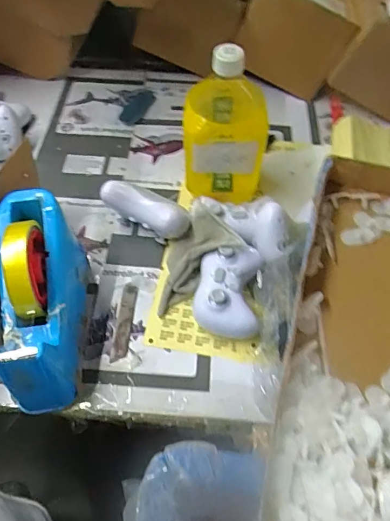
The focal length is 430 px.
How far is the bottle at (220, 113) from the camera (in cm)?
52.0
